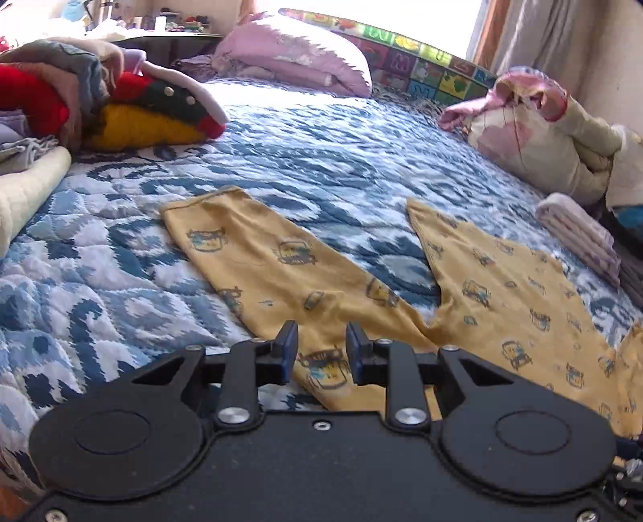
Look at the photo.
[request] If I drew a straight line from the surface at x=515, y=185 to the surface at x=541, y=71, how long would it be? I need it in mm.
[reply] 1297 mm.
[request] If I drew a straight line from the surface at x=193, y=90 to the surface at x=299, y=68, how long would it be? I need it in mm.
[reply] 887 mm.
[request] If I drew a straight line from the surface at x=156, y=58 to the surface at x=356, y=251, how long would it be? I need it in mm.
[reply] 2122 mm.
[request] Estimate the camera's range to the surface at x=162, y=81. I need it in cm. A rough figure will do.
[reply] 31 cm.
